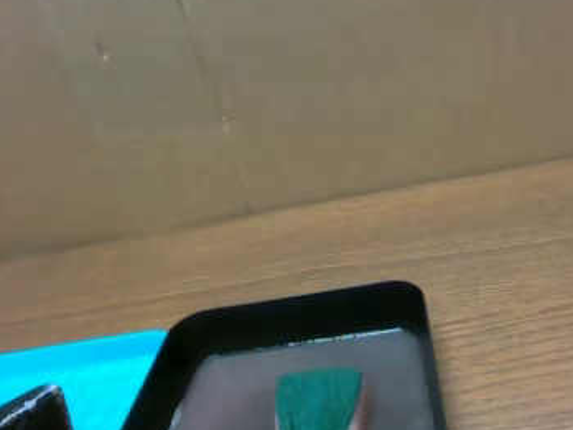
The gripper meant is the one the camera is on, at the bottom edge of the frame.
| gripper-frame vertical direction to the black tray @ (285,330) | down |
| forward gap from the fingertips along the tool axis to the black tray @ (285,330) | 0.259 metres |
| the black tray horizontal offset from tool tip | left by 0.030 metres |
